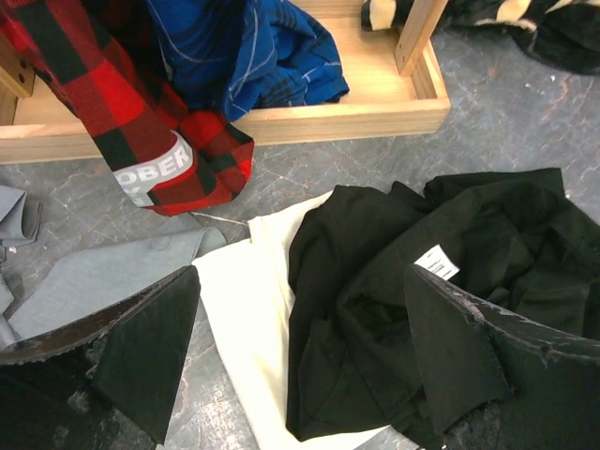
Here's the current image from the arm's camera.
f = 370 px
Question: Would the gripper fingertips be able to reach the white label located at x=434, y=260 by moving at most 60 cm in a straight line?
1) Yes
2) No
Answer: 1)

Question: Is 8.7 cm forward too far, in the sense that the gripper's fingertips would go past the black fabric located at x=521, y=244?
1) Yes
2) No
Answer: 2)

Question: For alignment with the gripper, which side of the frame should the black fabric located at x=521, y=244 be shifted toward?
1) right
2) left
Answer: 2)

